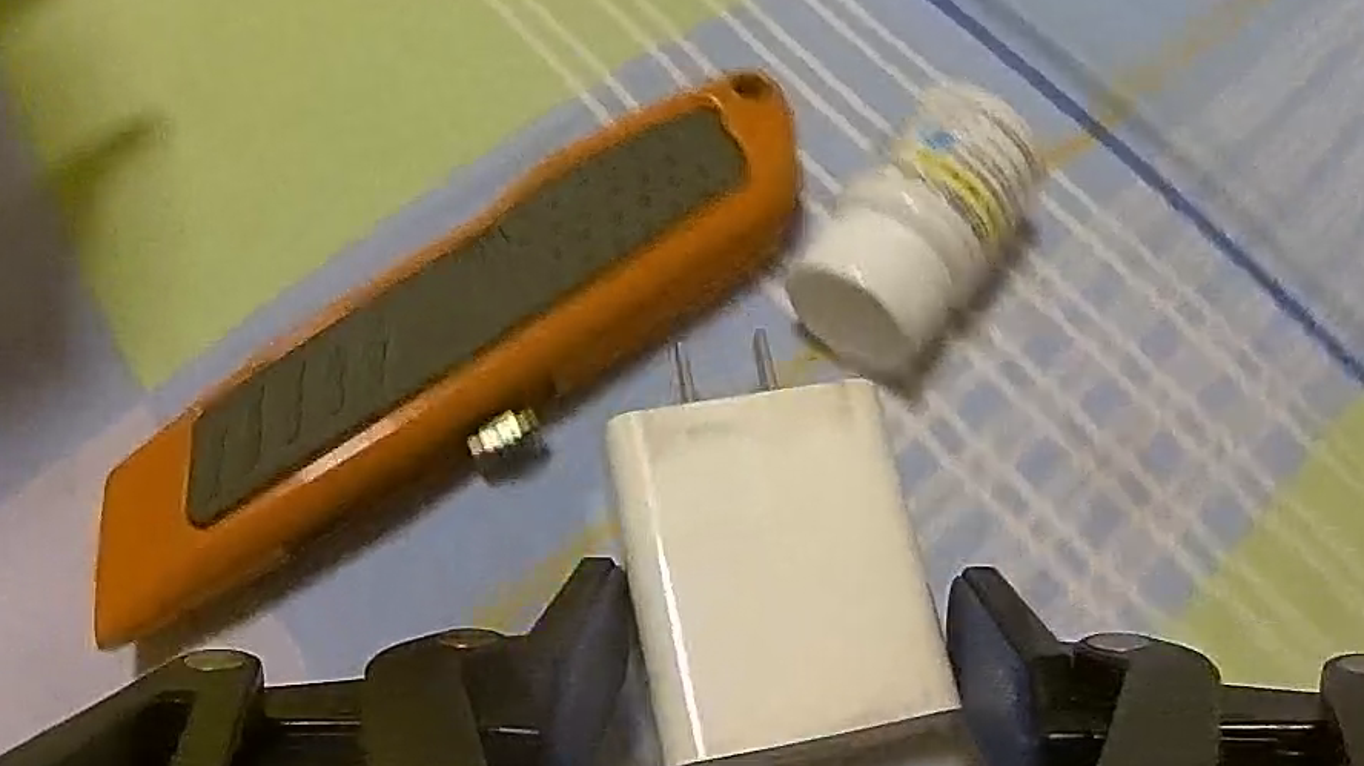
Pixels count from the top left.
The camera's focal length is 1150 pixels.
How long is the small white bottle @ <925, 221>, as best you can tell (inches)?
2.0 inches
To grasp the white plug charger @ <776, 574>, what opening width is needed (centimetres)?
3.4 centimetres
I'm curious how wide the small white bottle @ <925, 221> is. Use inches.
1.1 inches
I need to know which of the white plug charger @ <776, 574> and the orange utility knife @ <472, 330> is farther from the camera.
the orange utility knife
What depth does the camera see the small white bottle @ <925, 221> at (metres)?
0.180 metres
